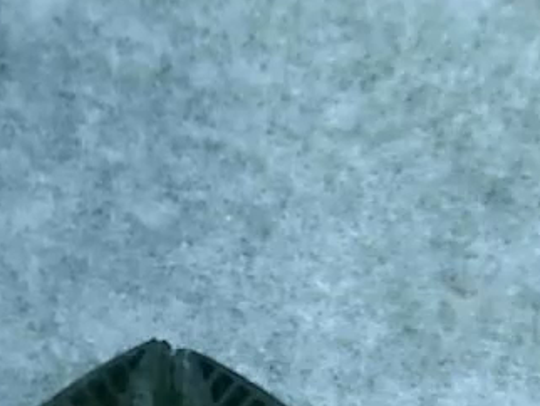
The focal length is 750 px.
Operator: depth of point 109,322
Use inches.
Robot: Looks like 5.1in.
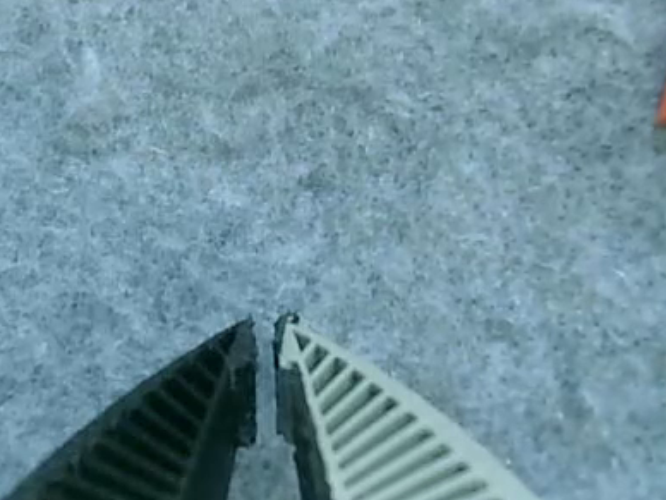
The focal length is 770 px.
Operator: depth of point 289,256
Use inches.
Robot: Looks like 5.3in.
